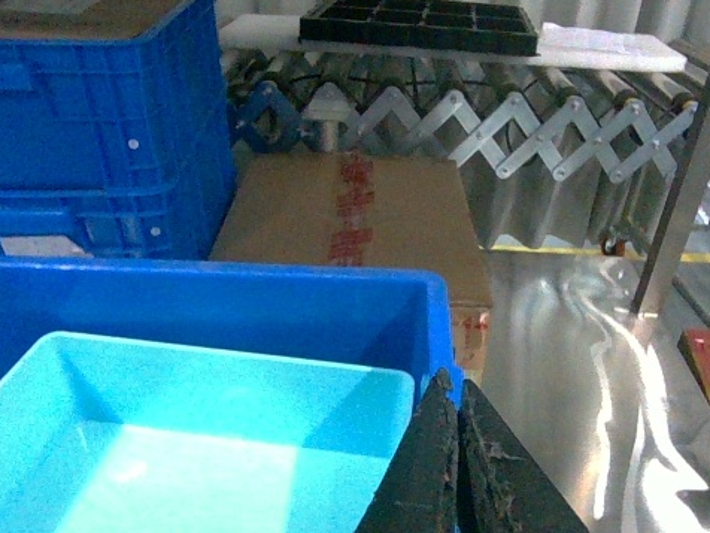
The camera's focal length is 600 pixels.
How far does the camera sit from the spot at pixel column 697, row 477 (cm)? Depth: 72.2 cm.
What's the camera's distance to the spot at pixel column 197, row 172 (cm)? That's 78.8 cm.
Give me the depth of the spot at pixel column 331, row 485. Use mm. Approximately 498 mm.
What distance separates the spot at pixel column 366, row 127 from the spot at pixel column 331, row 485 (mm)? Roughly 736 mm in a straight line.
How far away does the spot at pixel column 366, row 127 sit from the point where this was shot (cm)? 108.6 cm.
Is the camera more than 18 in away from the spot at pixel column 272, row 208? yes
